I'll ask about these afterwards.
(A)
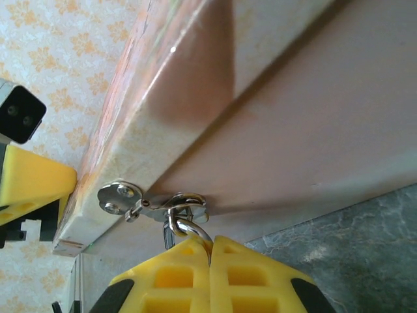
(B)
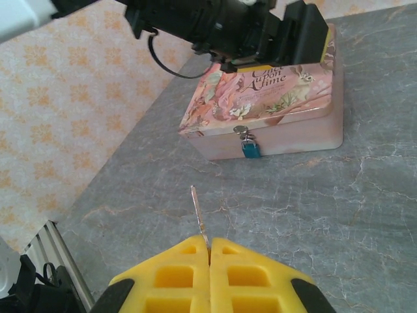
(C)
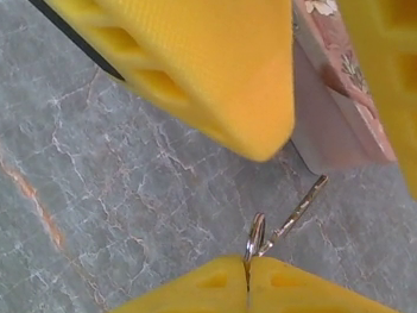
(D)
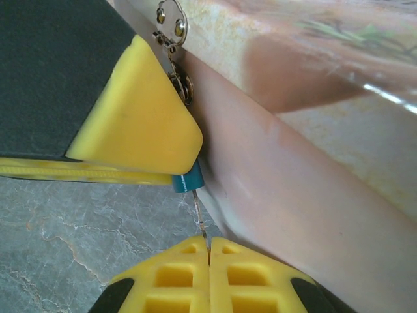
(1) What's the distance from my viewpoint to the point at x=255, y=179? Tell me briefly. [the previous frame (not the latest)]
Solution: I'd estimate 35 cm.
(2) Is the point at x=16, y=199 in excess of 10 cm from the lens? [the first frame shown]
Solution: Yes.
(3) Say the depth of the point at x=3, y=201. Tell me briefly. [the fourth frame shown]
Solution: That's 30 cm.
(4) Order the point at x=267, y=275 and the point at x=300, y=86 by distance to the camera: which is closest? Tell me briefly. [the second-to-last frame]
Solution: The point at x=267, y=275 is nearer.
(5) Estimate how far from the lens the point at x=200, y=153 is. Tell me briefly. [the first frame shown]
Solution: About 7 cm from the camera.
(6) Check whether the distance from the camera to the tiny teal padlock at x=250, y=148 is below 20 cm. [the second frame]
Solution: No.
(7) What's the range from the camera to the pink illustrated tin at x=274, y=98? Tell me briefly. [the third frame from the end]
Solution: The depth is 35 cm.
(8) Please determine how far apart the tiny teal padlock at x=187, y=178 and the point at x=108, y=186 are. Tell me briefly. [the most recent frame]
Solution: About 20 cm, straight-line.
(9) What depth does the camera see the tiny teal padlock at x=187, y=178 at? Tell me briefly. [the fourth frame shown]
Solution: 8 cm.
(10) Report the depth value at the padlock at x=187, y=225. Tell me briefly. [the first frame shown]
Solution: It's about 9 cm away.
